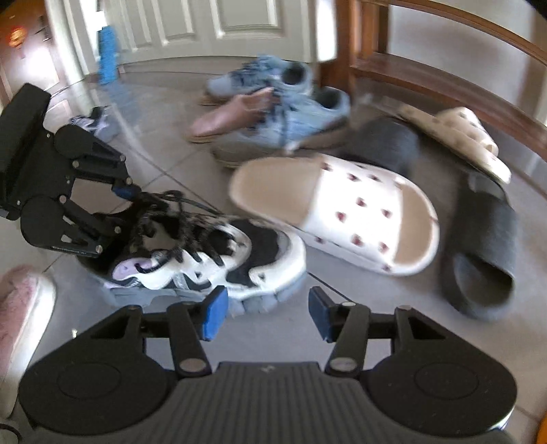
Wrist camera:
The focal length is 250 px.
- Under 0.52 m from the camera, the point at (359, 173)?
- Yep
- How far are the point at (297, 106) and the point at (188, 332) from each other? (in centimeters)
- 34.2 cm
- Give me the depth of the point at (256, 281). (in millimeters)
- 200 mm
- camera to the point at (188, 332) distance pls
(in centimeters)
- 7.0 cm
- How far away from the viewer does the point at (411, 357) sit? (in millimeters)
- 54 mm
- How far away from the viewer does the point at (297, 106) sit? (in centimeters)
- 33.2 cm
